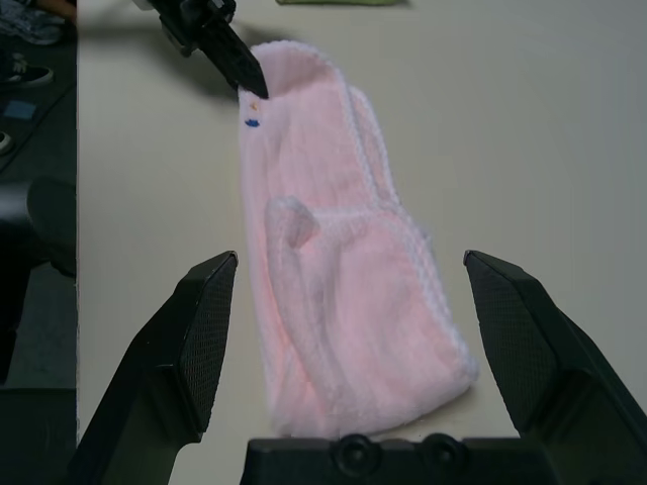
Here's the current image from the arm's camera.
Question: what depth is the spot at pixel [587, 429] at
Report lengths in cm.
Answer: It's 7.4 cm away.

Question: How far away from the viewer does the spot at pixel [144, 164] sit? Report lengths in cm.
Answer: Somewhere near 32.5 cm.

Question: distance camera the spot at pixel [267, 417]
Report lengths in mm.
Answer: 230 mm, roughly.

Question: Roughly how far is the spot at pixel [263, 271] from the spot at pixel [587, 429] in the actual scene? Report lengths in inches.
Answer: I get 8.7 in.

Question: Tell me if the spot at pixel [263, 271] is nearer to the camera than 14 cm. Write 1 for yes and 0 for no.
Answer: 0

